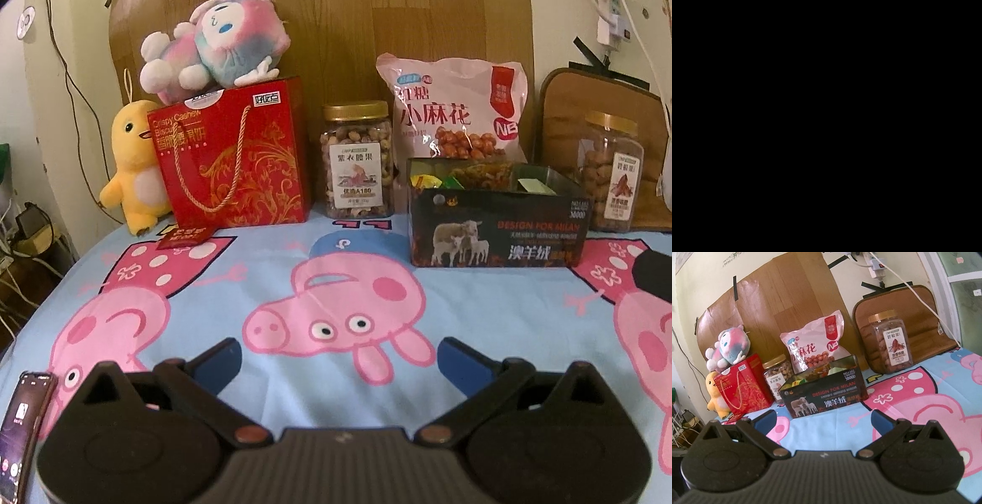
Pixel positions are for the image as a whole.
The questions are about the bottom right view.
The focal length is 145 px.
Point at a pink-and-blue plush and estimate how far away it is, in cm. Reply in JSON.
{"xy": [728, 349], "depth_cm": 44.2}
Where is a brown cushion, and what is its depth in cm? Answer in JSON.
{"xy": [904, 316], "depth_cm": 44.4}
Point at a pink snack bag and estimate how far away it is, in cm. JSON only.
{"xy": [815, 343], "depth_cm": 46.6}
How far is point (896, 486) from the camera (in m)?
0.03
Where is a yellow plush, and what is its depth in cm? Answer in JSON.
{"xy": [715, 393], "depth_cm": 50.7}
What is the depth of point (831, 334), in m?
0.47
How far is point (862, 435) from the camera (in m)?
0.23
